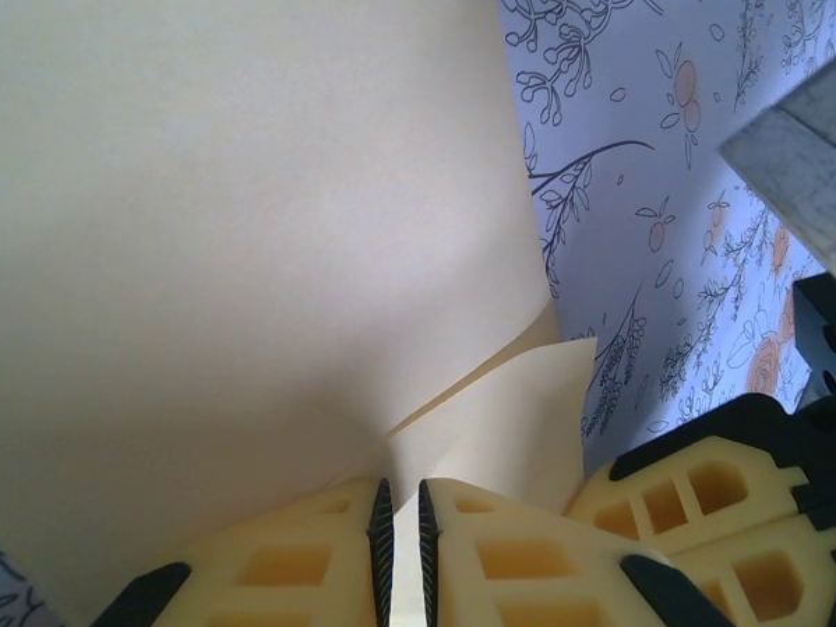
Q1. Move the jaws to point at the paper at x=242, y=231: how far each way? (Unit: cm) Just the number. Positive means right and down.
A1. [-2.2, -4.9]

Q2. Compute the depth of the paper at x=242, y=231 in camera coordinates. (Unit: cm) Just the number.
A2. 7.3

